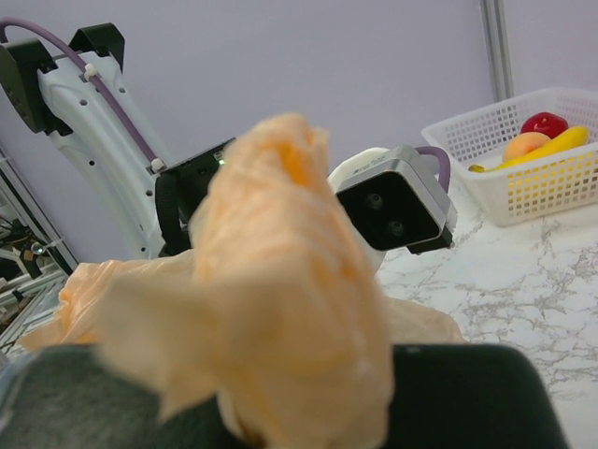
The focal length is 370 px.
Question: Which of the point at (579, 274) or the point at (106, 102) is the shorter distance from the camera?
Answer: the point at (106, 102)

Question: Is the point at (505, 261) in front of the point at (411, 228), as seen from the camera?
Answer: no

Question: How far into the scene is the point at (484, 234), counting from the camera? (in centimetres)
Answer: 54.1 centimetres

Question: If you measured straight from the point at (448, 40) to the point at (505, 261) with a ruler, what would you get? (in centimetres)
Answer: 54.8 centimetres

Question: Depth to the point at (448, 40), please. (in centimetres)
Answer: 78.4 centimetres

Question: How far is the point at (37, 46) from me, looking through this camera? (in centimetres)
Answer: 32.2 centimetres

